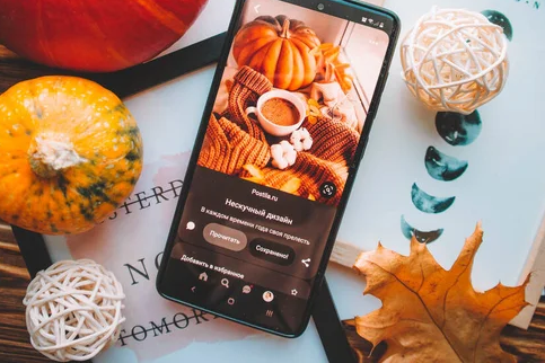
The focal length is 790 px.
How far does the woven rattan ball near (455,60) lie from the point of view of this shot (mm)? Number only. 366
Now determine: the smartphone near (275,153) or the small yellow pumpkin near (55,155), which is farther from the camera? smartphone
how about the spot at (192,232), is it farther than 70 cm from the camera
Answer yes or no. no
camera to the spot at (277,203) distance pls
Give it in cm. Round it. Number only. 39
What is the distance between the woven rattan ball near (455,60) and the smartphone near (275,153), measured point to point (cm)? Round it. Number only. 10
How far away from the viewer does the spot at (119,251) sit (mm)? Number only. 398
